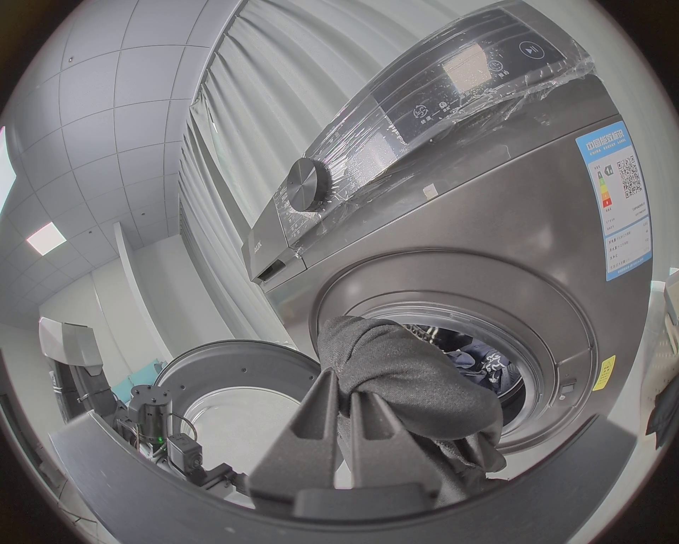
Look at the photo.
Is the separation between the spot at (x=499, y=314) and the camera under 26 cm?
Yes
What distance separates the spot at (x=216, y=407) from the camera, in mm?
255 mm
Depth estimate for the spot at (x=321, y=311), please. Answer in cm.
30.9 cm
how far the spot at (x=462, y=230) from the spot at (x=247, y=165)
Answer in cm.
140.5 cm
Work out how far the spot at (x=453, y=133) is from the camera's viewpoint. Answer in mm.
98 mm
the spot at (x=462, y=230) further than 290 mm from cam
No
